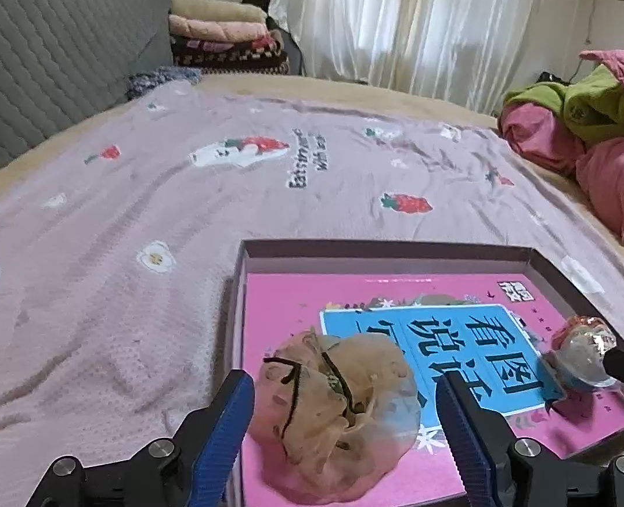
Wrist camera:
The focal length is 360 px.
Q1. In this picture, how far from the camera is the purple strawberry blanket at [122, 245]? A rough figure will do. Don't use digits.
A1. two hundred ninety-nine millimetres

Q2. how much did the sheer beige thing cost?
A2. Can't tell, nothing in the photo shows a price.

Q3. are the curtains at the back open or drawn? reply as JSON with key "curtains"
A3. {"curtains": "drawn"}

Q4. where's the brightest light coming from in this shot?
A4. It looks like daylight coming through the pale curtains at the back.

